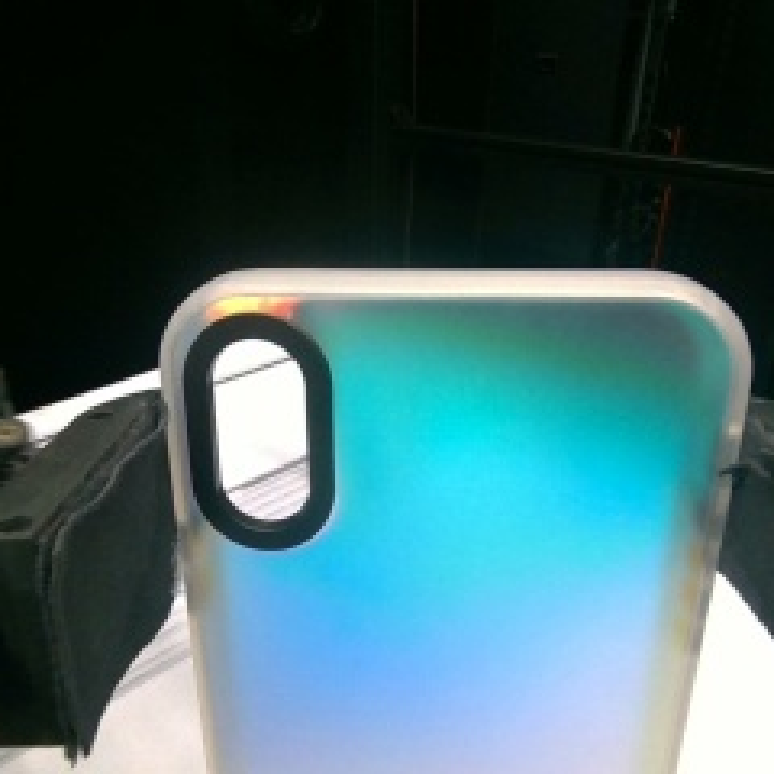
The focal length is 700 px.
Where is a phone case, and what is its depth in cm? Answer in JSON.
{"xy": [446, 624], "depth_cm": 9.5}
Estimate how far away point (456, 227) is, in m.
1.64
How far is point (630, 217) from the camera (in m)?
1.86
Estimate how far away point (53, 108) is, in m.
0.93
